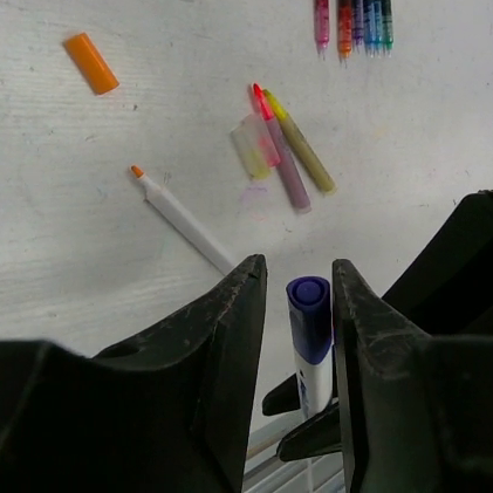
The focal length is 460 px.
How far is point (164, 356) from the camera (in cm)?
7.1
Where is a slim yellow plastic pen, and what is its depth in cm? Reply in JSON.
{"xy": [301, 148], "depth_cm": 35.2}
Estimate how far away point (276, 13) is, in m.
0.332
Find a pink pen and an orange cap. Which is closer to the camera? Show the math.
Pink pen: at (288, 170), depth ≈ 34.6 cm
Orange cap: at (80, 47), depth ≈ 23.6 cm
Depths: 23.6 < 34.6
Answer: orange cap
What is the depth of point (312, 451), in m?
0.175
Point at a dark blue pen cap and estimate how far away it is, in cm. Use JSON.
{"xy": [308, 294], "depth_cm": 13.1}
